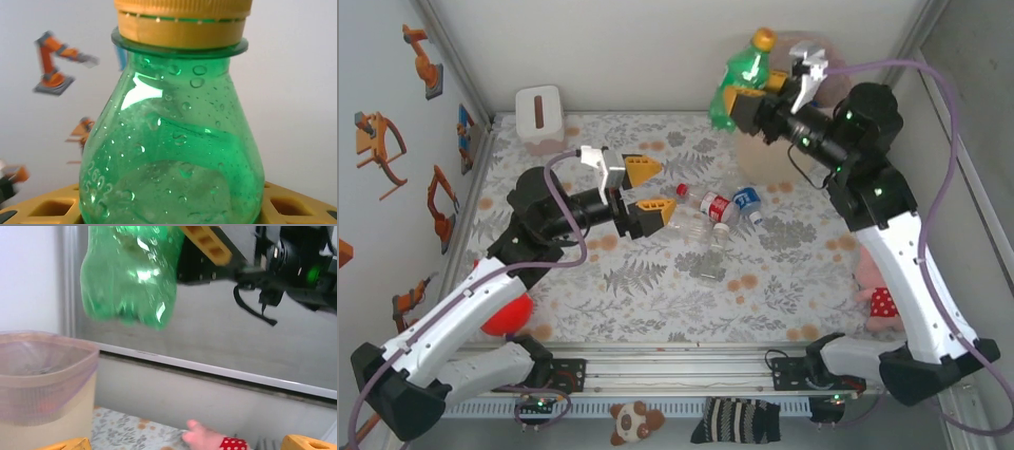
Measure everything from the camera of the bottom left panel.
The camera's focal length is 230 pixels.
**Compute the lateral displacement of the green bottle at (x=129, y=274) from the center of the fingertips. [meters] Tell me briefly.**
0.031m to the left or so.

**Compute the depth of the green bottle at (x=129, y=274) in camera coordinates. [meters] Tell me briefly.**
0.124m.

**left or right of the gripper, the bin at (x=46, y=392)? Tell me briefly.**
Left.

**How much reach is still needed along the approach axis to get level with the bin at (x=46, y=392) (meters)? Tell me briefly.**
About 0.254m along the axis.

